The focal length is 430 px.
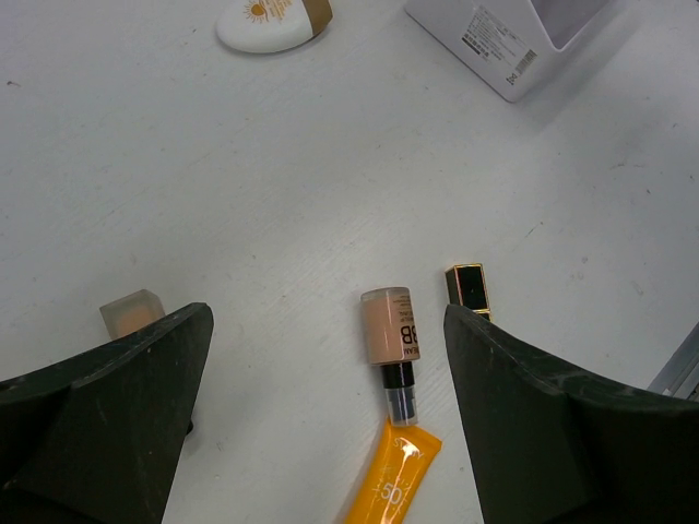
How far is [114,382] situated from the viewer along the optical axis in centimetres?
8.9

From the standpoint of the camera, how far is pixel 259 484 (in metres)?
0.296

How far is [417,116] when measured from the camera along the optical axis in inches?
15.03

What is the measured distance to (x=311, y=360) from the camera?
32.0 centimetres

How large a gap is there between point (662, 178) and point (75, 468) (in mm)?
491

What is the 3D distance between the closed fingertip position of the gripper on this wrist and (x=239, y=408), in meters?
0.190

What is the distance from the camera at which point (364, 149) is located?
36.7 cm

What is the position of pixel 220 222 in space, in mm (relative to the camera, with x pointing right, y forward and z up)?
(-95, 336, 34)

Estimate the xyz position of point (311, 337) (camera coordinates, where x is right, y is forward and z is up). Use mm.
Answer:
(-22, 324, -54)

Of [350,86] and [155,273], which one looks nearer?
[155,273]

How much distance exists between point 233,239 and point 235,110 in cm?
11.4

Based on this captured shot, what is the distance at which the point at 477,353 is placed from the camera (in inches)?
4.47

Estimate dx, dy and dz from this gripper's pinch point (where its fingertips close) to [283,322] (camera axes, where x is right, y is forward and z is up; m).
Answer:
(-0.038, 0.175, -0.026)

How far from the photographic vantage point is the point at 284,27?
362 millimetres

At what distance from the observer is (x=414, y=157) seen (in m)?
0.371

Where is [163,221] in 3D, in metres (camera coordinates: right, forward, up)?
(-0.138, 0.331, 0.035)

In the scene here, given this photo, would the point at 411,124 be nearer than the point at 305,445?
No

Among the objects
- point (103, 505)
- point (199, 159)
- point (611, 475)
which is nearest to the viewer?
point (611, 475)

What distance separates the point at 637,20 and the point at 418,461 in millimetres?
490

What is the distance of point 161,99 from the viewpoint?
355 mm

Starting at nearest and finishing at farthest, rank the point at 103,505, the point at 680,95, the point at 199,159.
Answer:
the point at 103,505
the point at 199,159
the point at 680,95

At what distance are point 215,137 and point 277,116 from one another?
55 millimetres

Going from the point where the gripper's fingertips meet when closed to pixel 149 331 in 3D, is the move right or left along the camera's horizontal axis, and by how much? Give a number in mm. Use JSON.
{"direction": "left", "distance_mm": 46}

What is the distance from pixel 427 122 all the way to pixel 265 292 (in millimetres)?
207

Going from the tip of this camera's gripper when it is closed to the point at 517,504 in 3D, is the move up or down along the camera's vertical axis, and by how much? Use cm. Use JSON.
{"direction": "down", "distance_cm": 3.3}

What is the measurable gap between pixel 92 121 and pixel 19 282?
5.39 inches

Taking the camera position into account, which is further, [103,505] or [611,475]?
[103,505]
